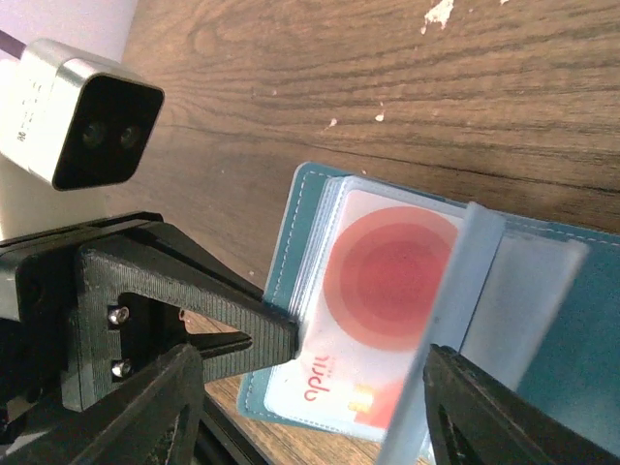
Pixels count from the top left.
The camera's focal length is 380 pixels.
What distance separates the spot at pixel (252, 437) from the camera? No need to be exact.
23 centimeters.
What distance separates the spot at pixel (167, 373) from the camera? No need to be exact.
8 centimeters.
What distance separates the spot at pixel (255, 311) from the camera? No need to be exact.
13 centimeters.
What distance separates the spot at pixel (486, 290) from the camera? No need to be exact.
11 centimeters.
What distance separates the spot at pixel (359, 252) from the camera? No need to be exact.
13 centimeters.
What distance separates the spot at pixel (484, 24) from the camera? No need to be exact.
17 centimeters.
